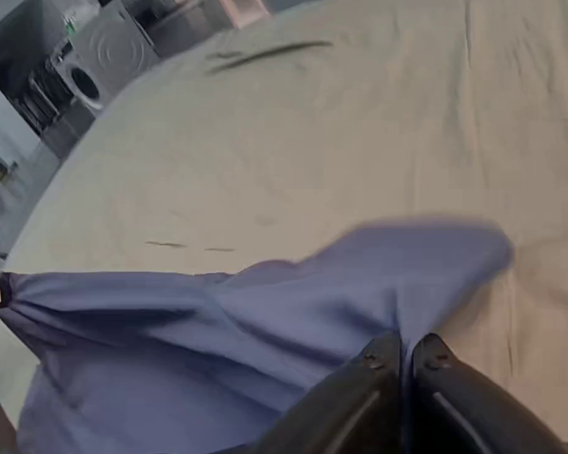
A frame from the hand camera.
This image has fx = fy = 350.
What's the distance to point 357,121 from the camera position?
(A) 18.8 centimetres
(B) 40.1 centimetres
(B) 40.1 centimetres
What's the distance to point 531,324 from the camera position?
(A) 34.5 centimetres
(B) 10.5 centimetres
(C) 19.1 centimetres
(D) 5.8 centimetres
(C) 19.1 centimetres
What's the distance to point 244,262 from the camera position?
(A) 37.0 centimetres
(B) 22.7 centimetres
(A) 37.0 centimetres
